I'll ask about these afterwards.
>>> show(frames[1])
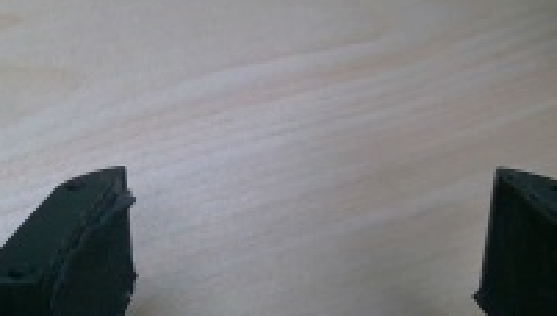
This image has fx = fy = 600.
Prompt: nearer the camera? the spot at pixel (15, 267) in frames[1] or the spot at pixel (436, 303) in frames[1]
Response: spot at pixel (15, 267) in frames[1]

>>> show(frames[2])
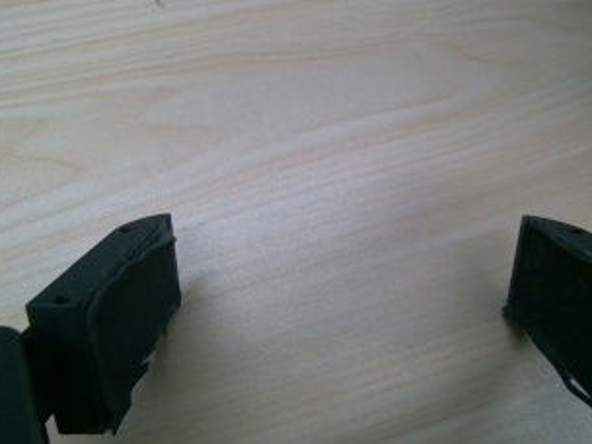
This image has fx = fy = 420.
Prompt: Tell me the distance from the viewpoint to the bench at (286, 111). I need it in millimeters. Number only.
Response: 133

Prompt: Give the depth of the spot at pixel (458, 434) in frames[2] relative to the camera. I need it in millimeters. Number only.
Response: 90

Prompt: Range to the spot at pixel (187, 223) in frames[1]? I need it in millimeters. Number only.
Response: 122

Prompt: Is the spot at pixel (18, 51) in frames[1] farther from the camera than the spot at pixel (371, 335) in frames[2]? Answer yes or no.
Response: Yes

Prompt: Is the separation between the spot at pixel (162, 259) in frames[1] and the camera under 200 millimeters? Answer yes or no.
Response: Yes

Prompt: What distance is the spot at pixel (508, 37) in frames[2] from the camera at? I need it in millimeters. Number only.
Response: 149

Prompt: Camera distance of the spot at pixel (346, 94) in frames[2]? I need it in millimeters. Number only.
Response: 136

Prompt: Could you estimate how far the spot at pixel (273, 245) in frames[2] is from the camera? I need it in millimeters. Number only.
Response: 112

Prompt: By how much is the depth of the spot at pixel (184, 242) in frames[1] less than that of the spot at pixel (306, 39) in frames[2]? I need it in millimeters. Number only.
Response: 29

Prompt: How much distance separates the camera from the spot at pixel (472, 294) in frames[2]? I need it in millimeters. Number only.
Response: 104

